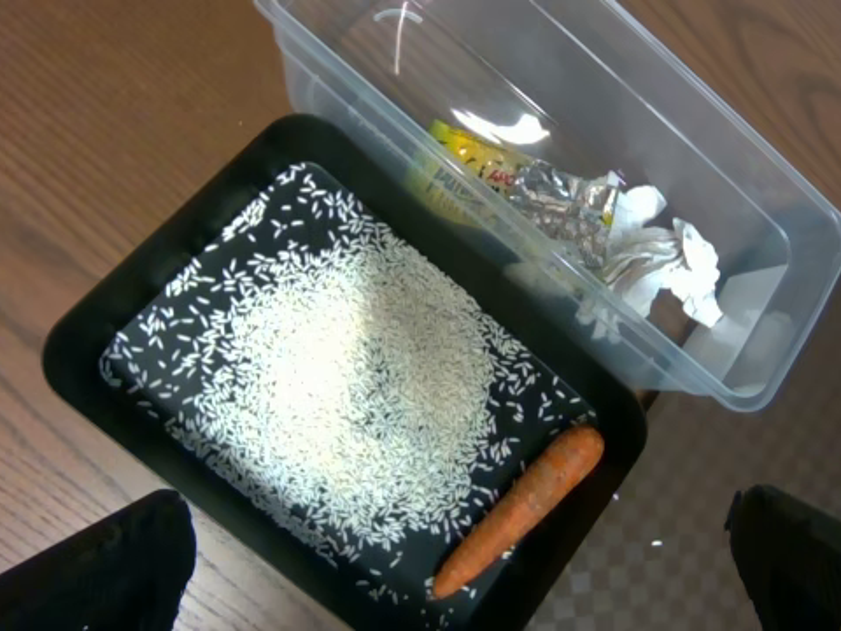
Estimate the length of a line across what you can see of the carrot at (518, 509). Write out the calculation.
Actual size ≈ 12.8 cm
Edges: (433, 595), (597, 431)
Size in the image = √((597 − 433)² + (595 − 431)²) = 232 px
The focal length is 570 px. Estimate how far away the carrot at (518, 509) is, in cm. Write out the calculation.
Depth = focal length × actual size / size in the image = 570 × 12.8 / 232 = 31.4 cm
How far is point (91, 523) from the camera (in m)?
0.285
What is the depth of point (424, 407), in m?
0.331
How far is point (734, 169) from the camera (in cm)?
32.3
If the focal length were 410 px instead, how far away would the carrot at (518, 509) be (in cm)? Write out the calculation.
Depth = focal length × actual size / size in the image = 410 × 12.8 / 232 = 22.6 cm
